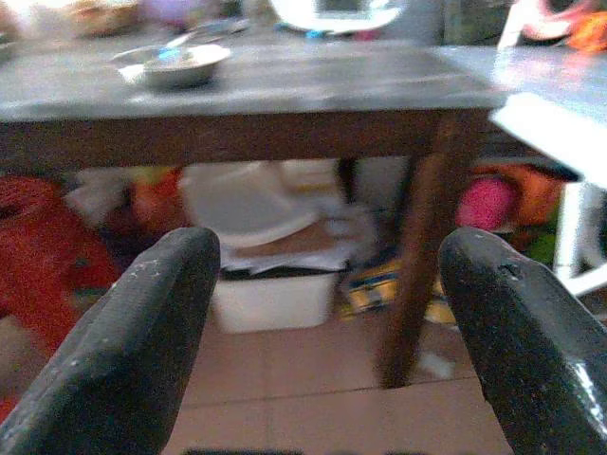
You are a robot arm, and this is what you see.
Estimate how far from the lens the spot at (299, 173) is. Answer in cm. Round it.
Close to 107 cm.
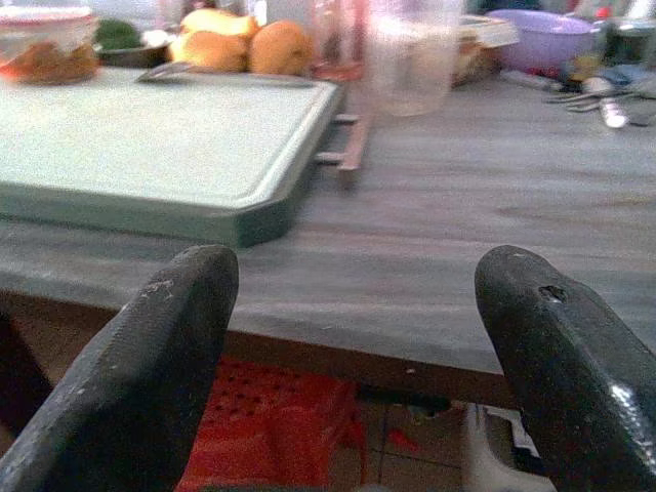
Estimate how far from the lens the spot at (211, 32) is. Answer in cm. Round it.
Close to 47 cm.
